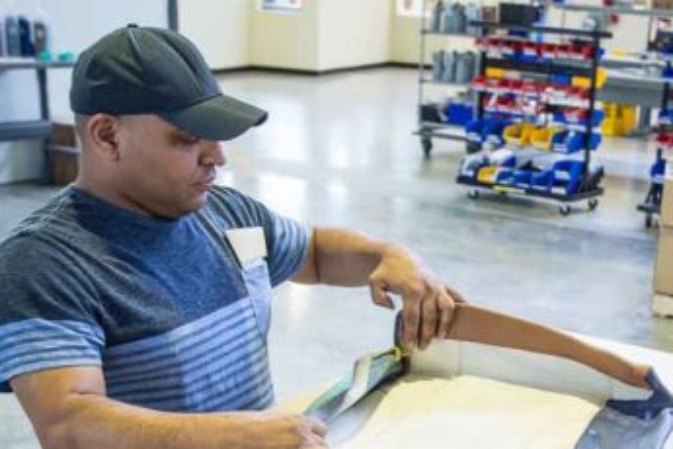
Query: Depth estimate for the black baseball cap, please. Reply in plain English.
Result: Around 1.91 meters.
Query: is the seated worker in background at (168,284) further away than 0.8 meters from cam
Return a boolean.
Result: True
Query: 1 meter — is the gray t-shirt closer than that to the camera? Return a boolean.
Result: False
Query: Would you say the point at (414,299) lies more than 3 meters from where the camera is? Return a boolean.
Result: False
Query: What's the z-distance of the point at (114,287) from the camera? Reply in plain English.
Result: That's 1.96 meters.
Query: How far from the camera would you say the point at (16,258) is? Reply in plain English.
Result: It's roughly 1.89 meters from the lens.
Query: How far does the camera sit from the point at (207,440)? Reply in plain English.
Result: Around 1.77 meters.
